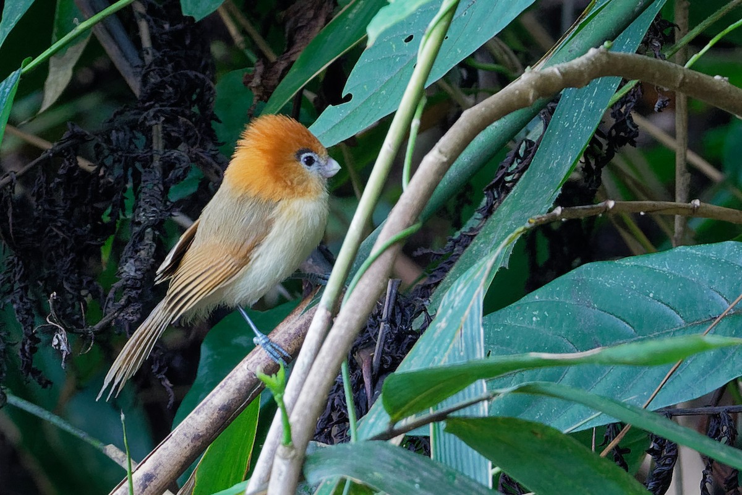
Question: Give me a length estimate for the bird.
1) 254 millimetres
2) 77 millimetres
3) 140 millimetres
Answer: 3

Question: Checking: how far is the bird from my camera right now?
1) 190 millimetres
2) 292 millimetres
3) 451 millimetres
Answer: 3

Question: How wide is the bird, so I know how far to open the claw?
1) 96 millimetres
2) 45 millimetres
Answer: 2

